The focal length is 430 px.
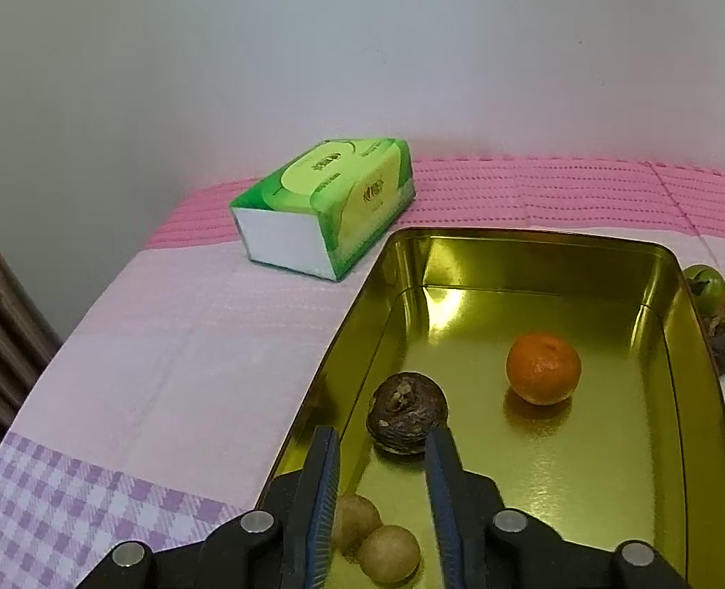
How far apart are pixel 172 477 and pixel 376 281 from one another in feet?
0.526

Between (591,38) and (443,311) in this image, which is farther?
(591,38)

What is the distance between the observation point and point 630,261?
0.717 ft

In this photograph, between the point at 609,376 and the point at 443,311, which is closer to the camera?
the point at 609,376

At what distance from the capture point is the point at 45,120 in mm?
508

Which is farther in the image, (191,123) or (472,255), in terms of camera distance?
(191,123)

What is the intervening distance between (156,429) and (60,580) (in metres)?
0.119

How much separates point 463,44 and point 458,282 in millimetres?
262

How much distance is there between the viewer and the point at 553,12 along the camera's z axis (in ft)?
1.053

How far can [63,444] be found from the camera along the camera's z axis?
0.242 meters

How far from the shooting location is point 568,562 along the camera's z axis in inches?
2.29

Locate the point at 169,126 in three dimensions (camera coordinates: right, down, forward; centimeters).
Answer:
(-25.2, -22.3, 49.5)

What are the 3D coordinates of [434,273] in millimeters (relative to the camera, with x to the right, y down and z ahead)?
(46, -14, 277)

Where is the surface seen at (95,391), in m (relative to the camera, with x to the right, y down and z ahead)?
(-0.206, 0.070, 0.279)

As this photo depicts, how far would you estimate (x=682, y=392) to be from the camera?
0.555 ft

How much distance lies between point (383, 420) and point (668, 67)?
1.443ft

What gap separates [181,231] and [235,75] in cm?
19.0

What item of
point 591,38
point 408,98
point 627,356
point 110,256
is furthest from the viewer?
point 110,256

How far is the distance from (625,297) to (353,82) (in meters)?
0.342

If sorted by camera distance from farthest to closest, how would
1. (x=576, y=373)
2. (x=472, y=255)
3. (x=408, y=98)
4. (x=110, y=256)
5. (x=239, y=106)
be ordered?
(x=110, y=256) → (x=239, y=106) → (x=408, y=98) → (x=472, y=255) → (x=576, y=373)

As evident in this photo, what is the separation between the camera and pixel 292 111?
1.499 feet

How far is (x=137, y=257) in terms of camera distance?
1.423 feet

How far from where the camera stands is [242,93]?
0.451 m
